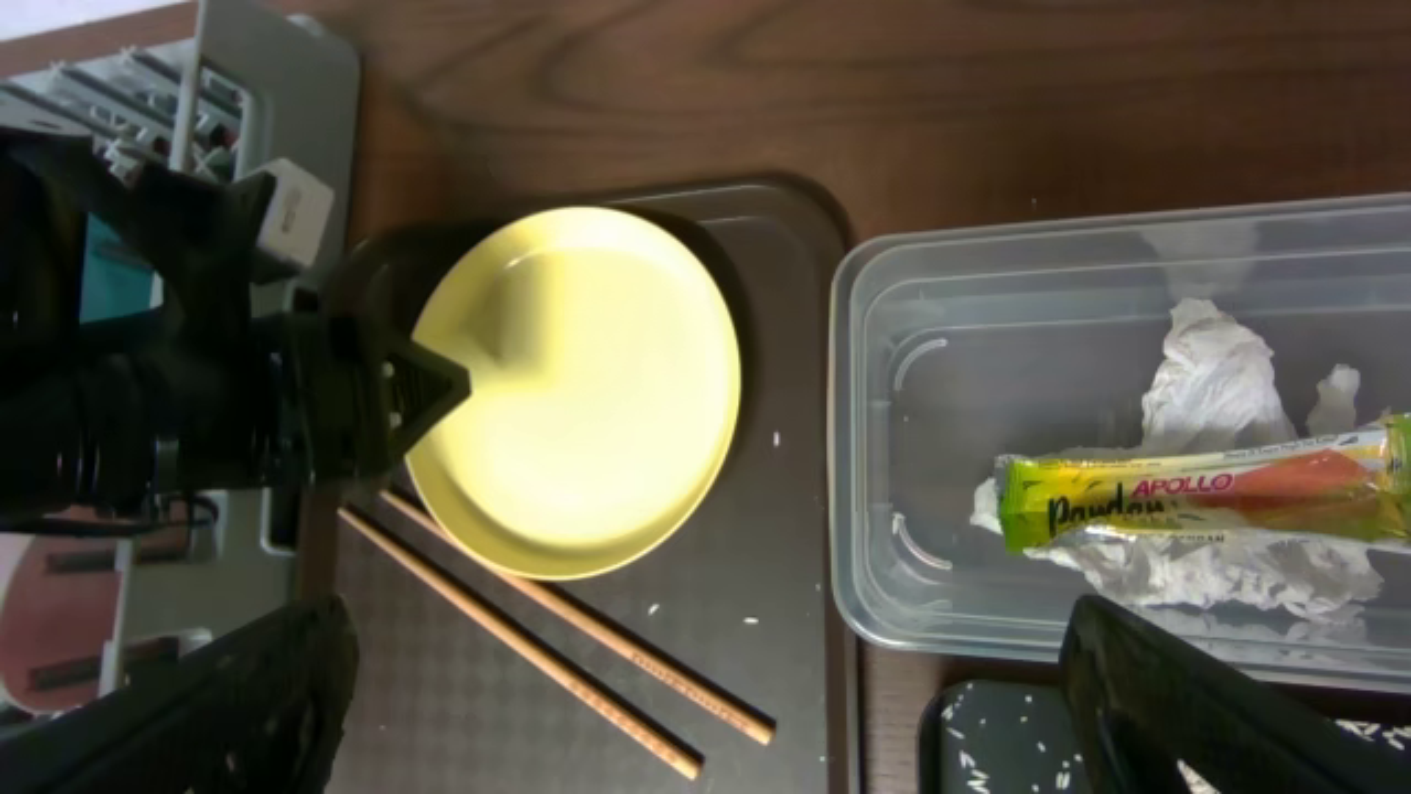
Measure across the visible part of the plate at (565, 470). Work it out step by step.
Actual span: about 18.8 cm
Edges: (568, 579), (582, 207)
Apparent span = sqrt((582 - 568)^2 + (579 - 207)^2) = 372 px
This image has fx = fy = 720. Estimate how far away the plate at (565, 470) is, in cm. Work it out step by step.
Depth = focal length * actual span / apparent span = 720 * 18.8 / 372 = 36.4 cm
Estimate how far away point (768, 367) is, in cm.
34.6
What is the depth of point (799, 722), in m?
0.32
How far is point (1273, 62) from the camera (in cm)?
30.5
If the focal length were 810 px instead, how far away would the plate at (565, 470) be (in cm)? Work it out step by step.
Depth = focal length * actual span / apparent span = 810 * 18.8 / 372 = 40.9 cm
